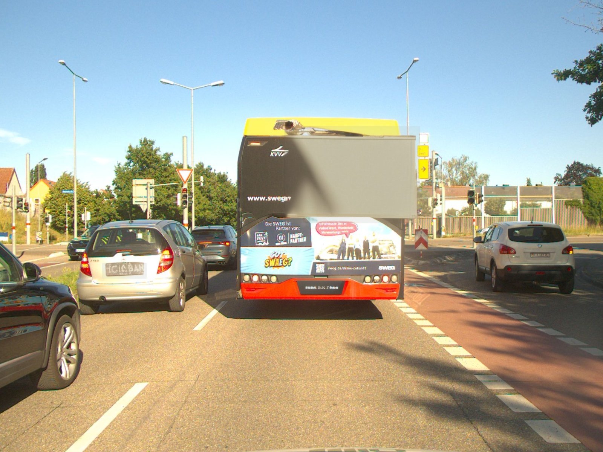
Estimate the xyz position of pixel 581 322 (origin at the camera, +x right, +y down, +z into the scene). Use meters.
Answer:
(4.47, 1.47, 9.57)

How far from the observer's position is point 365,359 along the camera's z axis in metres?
6.98

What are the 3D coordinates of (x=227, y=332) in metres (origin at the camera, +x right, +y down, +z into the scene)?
(-1.03, 1.40, 8.50)

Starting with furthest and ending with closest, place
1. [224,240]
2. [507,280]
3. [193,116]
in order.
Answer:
[193,116] → [224,240] → [507,280]

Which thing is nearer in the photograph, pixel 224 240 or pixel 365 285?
pixel 365 285

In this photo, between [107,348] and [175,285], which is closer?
[107,348]

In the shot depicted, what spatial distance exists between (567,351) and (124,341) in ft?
18.8

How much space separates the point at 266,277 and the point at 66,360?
11.8ft

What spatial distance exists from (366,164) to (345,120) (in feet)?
2.34

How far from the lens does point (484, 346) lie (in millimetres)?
7688

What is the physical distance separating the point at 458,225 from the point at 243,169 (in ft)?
192

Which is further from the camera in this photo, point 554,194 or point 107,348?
point 554,194

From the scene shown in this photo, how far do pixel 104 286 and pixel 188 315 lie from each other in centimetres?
147

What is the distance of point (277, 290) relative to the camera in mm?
9079

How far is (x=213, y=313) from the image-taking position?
10489 millimetres

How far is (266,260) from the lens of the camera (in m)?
9.06

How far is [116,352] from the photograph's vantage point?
7.55 m

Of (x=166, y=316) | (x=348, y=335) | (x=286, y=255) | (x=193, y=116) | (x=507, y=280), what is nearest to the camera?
(x=348, y=335)

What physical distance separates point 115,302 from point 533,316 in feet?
23.3

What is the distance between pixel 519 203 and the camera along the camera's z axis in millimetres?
77714

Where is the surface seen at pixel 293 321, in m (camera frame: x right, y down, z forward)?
(-0.13, 1.41, 9.51)

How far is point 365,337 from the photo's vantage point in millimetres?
8264

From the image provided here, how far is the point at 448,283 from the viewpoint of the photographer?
1549 centimetres
